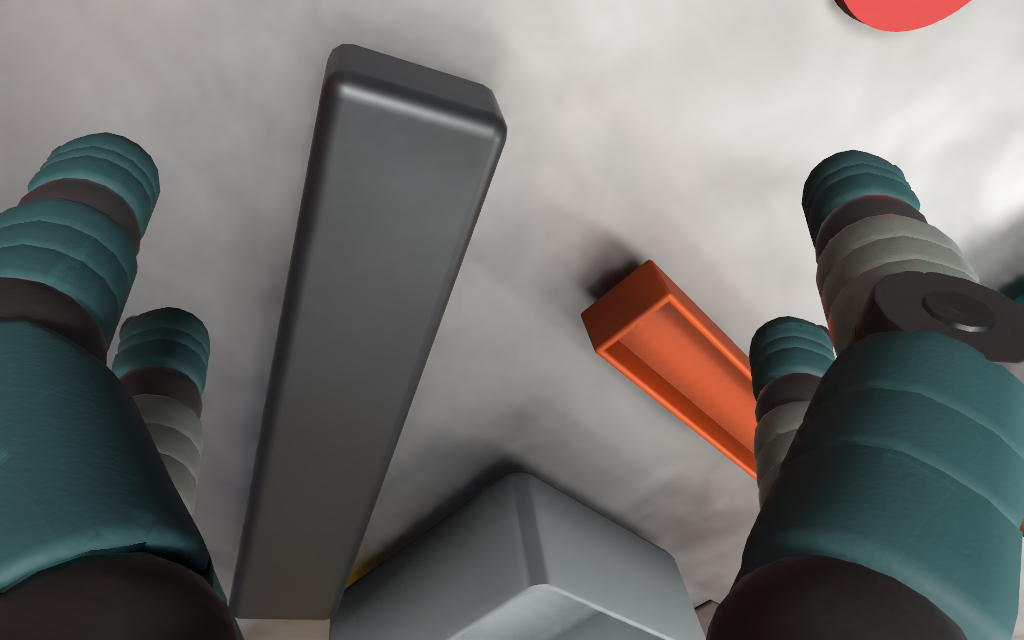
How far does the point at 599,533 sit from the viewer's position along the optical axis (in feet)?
1.01

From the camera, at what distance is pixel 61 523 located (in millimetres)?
46

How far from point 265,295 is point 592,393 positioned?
14.4 centimetres

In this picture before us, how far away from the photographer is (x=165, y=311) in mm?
130

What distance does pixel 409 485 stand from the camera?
0.31 m

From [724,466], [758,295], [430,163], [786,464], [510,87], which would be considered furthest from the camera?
[724,466]

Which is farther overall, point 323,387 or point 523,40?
point 323,387

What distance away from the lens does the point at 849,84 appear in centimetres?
21.5

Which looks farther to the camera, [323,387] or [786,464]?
[323,387]

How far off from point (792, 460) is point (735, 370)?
8.87 inches

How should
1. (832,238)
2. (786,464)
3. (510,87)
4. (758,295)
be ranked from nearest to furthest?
(786,464) < (832,238) < (510,87) < (758,295)

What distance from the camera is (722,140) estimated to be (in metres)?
0.22

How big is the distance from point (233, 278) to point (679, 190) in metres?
0.16

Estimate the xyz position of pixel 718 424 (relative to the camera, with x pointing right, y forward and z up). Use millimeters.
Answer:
(95, 295, -48)

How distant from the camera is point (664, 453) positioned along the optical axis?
325 mm

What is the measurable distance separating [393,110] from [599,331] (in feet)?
0.36

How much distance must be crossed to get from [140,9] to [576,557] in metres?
0.25

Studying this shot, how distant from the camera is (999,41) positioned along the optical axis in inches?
8.44

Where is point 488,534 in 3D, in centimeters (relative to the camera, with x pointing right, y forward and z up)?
(-1.0, 28.0, -9.3)

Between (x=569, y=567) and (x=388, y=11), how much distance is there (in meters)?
0.22

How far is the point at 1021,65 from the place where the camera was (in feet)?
0.73

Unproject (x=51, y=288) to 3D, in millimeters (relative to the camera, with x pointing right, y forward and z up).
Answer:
(-53, 74, 4)

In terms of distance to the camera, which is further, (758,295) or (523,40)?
(758,295)
